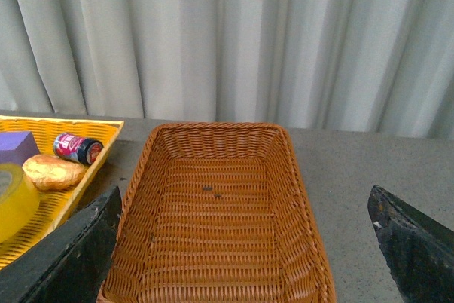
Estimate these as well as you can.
the tape vs the brown basket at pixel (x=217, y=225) nearest fingers: brown basket
